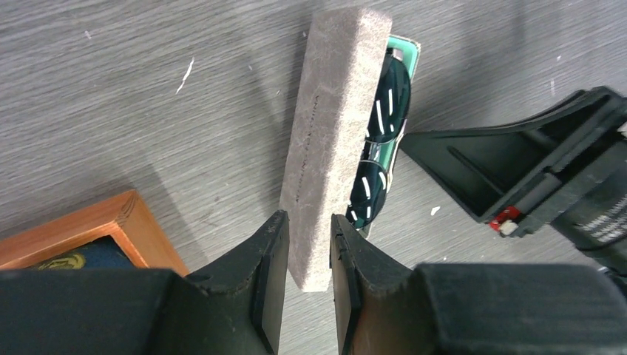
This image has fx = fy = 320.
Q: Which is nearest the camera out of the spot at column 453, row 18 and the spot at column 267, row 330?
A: the spot at column 267, row 330
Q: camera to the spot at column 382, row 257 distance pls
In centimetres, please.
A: 8.8 cm
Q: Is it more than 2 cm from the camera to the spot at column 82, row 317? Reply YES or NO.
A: YES
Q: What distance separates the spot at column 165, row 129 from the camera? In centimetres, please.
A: 21.4 cm
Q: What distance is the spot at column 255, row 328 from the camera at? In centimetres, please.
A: 6.5 cm
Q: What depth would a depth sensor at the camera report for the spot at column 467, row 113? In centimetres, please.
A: 27.3 cm
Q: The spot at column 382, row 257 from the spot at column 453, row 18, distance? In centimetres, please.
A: 22.5 cm
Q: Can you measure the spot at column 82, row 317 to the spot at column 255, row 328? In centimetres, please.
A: 3.9 cm
